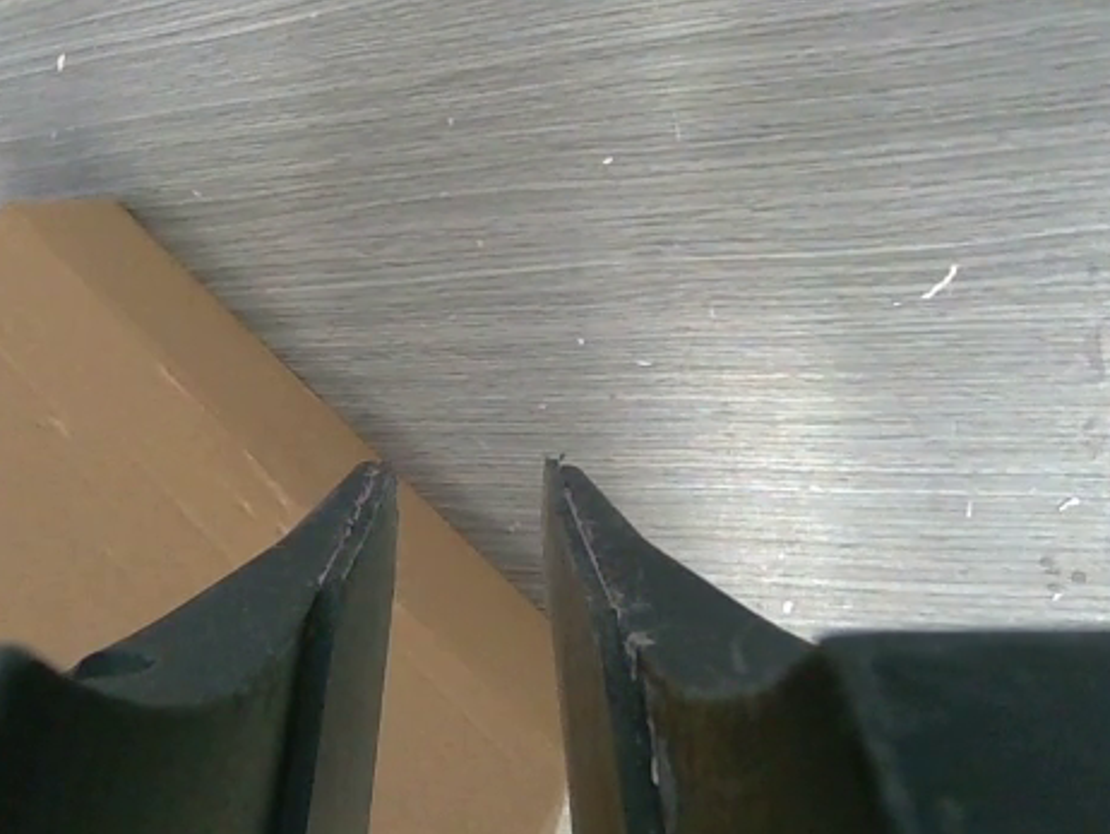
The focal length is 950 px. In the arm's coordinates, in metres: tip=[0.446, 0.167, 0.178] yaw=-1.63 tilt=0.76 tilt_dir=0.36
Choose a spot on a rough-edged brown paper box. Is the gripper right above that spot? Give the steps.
Rough-edged brown paper box: pixel (3, 431)
Where the gripper would land: (655, 329)
Gap right in the picture ≈ -0.149 m
Gap up in the picture ≈ -0.018 m
Picture right, in the arm's axes = (cos(yaw), sin(yaw)) = (cos(-1.63), sin(-1.63)) = (-0.059, -0.998)
Picture up, in the arm's axes = (-sin(yaw), cos(yaw)) = (0.998, -0.059)
Move = gap right × picture right + gap up × picture up = -0.149 × (-0.059, -0.998) + (-0.018) × (0.998, -0.059) = (-0.009, 0.150) m
New position = tip + move = (0.446, 0.167) + (-0.009, 0.150) = (0.437, 0.317) m
Length of the move = √((-0.009)² + 0.150²) = 0.150 m
Lined up (within 0.02 m)? 0.150 ≥ 0.02, so no
